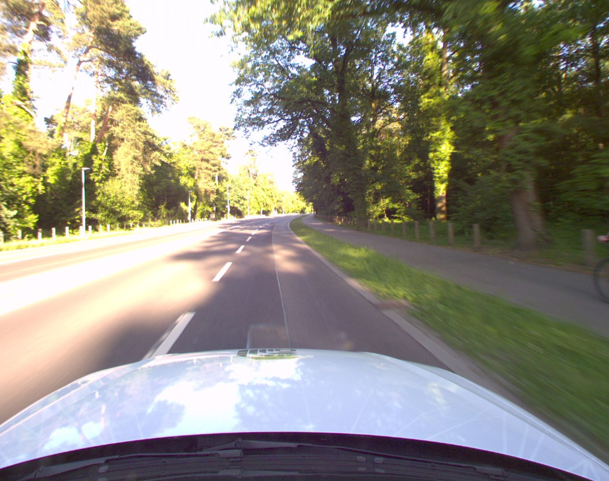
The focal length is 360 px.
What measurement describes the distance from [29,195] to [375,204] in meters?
27.7

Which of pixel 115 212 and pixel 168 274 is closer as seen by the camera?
pixel 168 274

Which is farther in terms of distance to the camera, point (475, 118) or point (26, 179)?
point (26, 179)

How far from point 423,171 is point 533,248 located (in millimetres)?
21803

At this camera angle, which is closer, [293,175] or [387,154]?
[387,154]

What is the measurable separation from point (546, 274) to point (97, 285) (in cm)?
940

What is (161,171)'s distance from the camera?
5925 centimetres

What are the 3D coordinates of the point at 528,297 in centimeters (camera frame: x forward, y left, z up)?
(652, -359, -88)

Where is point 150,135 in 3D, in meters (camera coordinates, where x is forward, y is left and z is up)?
(31.52, 14.35, 9.58)

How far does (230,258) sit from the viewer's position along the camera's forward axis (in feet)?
39.5

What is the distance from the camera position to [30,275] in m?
8.63

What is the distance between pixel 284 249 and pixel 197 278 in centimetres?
694

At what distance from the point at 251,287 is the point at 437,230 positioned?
13.6m

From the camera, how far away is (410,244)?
15.8m

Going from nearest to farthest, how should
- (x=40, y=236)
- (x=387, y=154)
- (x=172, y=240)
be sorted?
(x=172, y=240), (x=40, y=236), (x=387, y=154)

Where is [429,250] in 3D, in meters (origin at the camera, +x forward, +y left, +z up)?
(13.20, -4.21, -0.30)

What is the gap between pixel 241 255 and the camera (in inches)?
518

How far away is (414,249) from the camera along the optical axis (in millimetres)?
13931

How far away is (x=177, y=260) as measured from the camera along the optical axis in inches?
454

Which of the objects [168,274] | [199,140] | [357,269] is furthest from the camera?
[199,140]

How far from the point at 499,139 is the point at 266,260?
7502 millimetres

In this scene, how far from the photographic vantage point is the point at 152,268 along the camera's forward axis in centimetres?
969

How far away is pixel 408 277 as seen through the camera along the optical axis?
7.86 m
